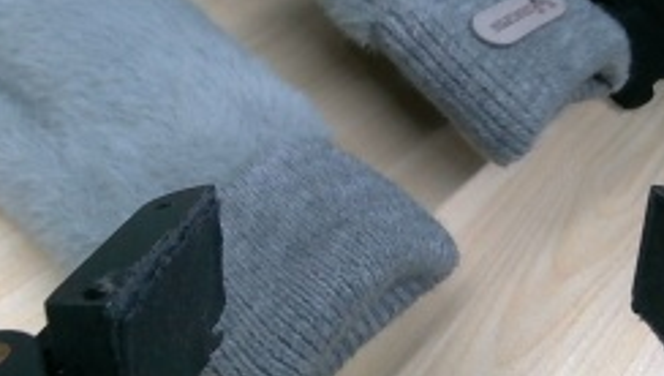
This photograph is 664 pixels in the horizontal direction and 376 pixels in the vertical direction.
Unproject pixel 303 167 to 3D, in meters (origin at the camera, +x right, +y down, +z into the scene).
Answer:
(-0.008, -0.006, 0.183)

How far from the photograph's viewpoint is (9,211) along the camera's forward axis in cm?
18.7

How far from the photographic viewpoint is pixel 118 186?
0.179 m

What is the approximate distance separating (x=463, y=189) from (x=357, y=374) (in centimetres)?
8.5

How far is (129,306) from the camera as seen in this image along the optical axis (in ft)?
0.225

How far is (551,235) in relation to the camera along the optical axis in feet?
0.705

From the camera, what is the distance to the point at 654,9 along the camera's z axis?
0.960 feet

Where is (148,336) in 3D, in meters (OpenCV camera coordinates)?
(-0.022, 0.018, 0.073)

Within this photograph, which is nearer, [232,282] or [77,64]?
[232,282]

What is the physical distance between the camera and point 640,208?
22.8cm

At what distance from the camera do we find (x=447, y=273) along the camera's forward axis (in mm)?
180

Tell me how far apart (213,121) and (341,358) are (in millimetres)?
84

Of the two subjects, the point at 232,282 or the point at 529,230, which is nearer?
the point at 232,282

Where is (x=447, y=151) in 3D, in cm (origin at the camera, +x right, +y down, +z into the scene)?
(4.7, -1.5, 23.4)

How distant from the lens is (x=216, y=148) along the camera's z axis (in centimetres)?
18.4

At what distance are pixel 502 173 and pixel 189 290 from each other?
0.171 meters

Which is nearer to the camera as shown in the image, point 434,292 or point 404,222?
point 404,222

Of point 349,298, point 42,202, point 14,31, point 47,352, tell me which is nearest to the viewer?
point 47,352

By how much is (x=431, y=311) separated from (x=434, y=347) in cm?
1.2

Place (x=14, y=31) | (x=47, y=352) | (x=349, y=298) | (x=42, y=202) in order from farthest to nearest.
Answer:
1. (x=14, y=31)
2. (x=42, y=202)
3. (x=349, y=298)
4. (x=47, y=352)

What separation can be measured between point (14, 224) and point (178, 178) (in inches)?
2.27

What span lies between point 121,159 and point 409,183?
0.330 ft

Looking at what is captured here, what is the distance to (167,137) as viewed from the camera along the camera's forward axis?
0.607ft
